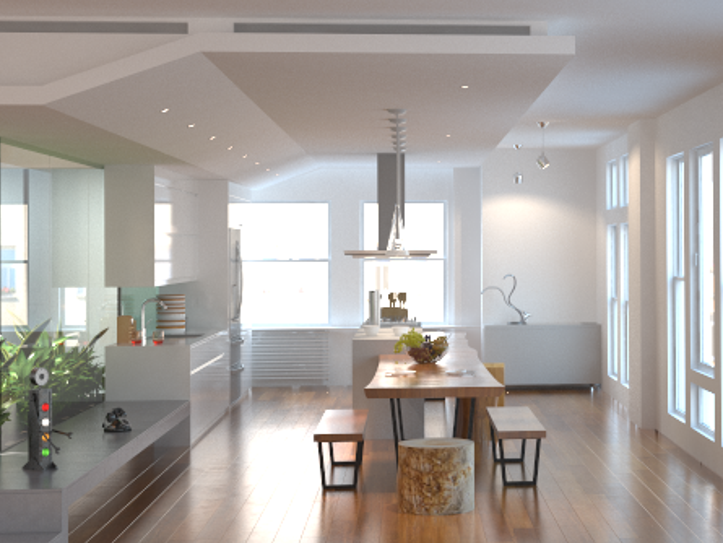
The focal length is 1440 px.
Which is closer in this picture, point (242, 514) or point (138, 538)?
point (138, 538)

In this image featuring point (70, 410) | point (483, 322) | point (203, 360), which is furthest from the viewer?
point (483, 322)

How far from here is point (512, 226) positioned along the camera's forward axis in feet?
53.6

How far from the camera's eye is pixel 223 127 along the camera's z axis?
1015 cm

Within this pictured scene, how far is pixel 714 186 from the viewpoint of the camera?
32.5 feet

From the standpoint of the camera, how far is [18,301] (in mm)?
9384

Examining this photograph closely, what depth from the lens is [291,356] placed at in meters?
16.9

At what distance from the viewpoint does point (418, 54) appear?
702 centimetres

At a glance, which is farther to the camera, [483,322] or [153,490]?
[483,322]

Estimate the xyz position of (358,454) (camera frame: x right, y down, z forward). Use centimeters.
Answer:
(-2, 121, 961)

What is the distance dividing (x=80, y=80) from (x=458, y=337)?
7764 millimetres

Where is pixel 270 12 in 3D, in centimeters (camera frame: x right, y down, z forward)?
(-43, -123, 694)

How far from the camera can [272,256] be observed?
17.1 metres

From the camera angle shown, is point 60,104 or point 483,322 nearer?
point 60,104

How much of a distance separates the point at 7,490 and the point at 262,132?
438 cm

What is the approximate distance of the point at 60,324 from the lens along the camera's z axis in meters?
10.5

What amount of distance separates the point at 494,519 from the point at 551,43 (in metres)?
2.94

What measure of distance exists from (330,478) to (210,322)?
15.1 feet

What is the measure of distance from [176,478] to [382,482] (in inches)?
57.3

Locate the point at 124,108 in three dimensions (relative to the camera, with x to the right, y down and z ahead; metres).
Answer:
(-1.26, -0.88, 7.92)

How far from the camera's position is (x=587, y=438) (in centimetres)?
1188

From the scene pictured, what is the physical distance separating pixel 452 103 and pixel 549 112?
2.70 m

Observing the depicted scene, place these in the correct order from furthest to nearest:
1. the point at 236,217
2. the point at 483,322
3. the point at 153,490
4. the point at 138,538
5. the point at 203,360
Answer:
the point at 483,322 → the point at 236,217 → the point at 203,360 → the point at 153,490 → the point at 138,538
